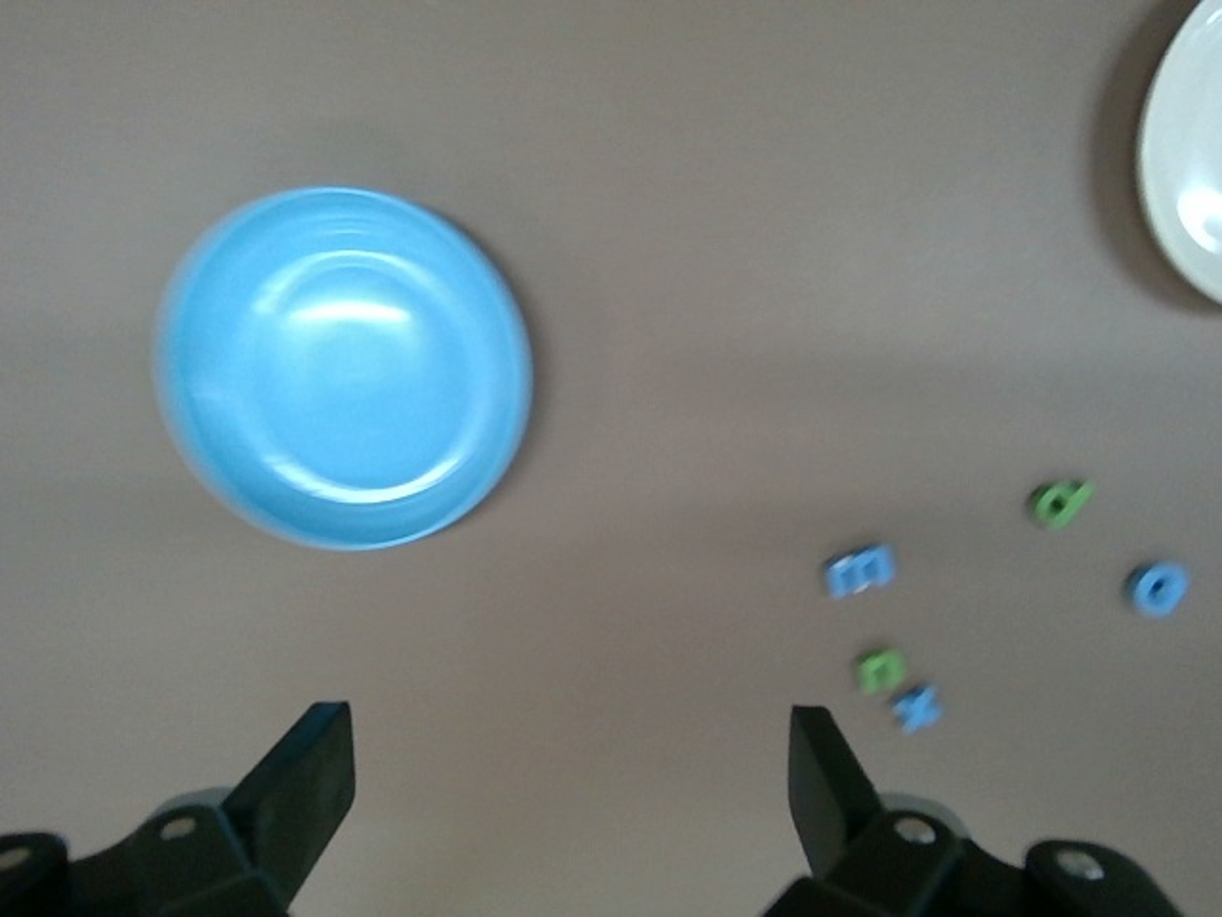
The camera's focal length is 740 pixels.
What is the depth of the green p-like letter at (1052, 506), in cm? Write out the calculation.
Real size ≈ 3.7 cm
Edge pixels: (1037, 522), (1079, 480)
Size in the image = √((1079 − 1037)² + (522 − 480)²) = 59 px
Distance = focal length × real size ÷ size in the image = 740 × 3.7 ÷ 59 = 46.4 cm
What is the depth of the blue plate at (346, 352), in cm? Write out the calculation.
Real size ≈ 20.4 cm
Edge pixels: (157, 368), (529, 368)
Size in the image = 529 − 157 = 372 px
Distance = focal length × real size ÷ size in the image = 740 × 20.4 ÷ 372 = 40.6 cm
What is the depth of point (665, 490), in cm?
45.0
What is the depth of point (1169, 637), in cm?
48.1
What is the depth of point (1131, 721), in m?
0.493
